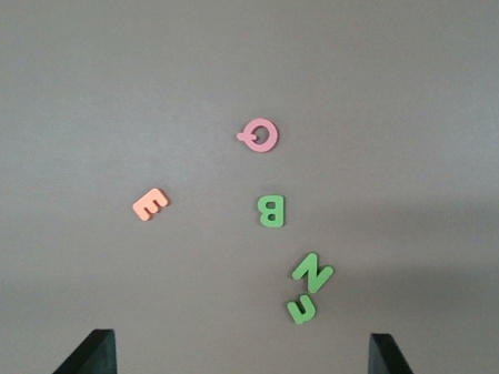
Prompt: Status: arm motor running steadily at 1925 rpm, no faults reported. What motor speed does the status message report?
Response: 1925 rpm

Prompt: How far the fingers are from the green letters at pixel [312, 273]? Round it.
Response: It measures 26cm.

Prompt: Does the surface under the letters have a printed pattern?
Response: No, it is plain grey with only faint, soft shadows across it.

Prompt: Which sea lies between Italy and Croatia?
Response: The Adriatic Sea lies between Italy and Croatia.

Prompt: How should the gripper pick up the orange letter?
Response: Gently, by its outer edges

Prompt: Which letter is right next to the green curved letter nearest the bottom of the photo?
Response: N

